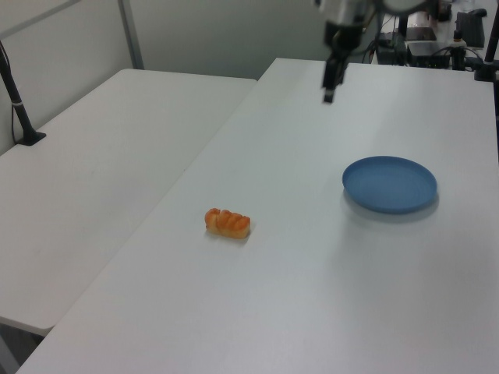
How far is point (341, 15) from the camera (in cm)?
89.5
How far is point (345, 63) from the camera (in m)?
0.972
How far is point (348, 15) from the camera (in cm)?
89.1
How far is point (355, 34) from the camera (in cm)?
92.7
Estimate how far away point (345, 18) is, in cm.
89.6
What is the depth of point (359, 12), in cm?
89.1
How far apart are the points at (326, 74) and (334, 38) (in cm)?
7.0
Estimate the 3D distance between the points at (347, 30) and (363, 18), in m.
0.037
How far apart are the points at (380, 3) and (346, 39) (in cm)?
14.3
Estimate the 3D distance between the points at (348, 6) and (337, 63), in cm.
10.7
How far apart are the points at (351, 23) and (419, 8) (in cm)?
14.6
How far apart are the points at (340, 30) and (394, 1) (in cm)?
17.3
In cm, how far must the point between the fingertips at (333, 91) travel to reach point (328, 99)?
5.6
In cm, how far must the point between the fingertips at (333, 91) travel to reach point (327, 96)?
6.0
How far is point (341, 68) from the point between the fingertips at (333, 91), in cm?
8.2
